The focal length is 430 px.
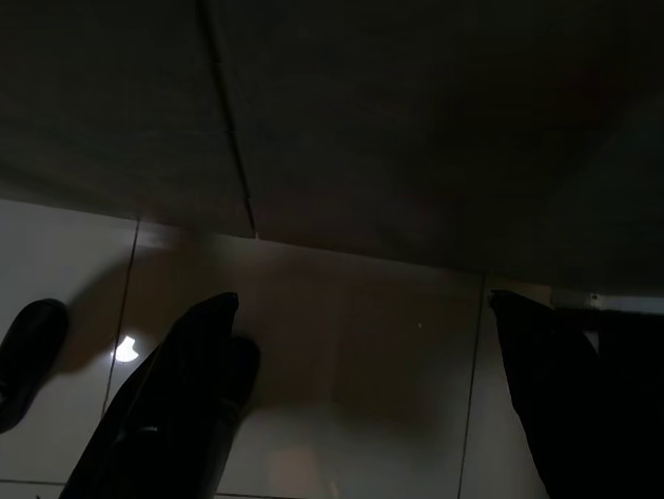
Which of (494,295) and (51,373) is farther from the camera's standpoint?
(51,373)

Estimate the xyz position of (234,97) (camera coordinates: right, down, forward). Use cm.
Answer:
(-4.2, -6.5, 18.2)

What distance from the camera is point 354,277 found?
664 mm

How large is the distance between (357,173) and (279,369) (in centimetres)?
45.5

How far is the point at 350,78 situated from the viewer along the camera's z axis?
0.507ft

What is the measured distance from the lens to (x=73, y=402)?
613 millimetres

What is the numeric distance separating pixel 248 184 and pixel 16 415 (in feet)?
1.671

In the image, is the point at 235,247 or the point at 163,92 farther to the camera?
the point at 235,247

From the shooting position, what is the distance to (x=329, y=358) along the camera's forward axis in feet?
2.145

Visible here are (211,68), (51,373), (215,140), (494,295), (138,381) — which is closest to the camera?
(138,381)

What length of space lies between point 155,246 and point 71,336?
0.575 feet

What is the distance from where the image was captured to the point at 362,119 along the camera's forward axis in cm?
18.6

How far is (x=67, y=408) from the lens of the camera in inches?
24.11

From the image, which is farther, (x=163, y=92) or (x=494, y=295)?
(x=163, y=92)

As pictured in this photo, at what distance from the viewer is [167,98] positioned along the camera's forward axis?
0.631ft

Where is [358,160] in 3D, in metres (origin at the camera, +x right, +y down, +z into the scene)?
(0.015, -0.049, 0.236)

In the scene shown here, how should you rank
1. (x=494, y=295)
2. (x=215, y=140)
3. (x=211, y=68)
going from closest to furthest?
1. (x=494, y=295)
2. (x=211, y=68)
3. (x=215, y=140)

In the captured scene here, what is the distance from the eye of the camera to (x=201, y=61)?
6.19 inches

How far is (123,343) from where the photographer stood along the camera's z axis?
624mm

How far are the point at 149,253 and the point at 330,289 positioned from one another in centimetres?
27.7

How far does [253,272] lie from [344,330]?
0.164 meters

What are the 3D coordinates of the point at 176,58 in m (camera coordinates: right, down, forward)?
(-0.058, -0.071, 0.157)

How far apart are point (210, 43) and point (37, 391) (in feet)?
2.144
